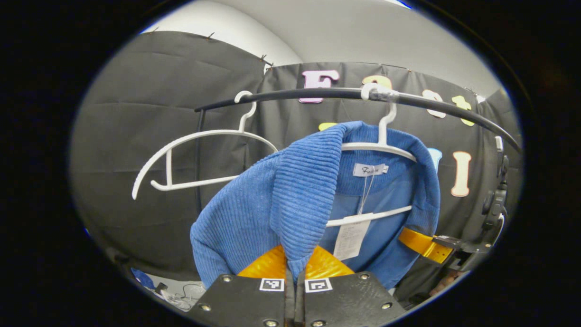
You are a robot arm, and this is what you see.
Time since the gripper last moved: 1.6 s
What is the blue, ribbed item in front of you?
It is a corduroy jacket.

Less than 14 cm between the lens and point (x=374, y=259)?
nope

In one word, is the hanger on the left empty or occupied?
Empty

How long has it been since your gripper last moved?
1.6 seconds

Ranking point (x=243, y=70) and the black rail at (x=285, y=95) by distance from the camera, which comes out farther? Answer in a sentence.
My answer is point (x=243, y=70).

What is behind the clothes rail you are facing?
Black fabric with colourful letters

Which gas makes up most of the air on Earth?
Nitrogen

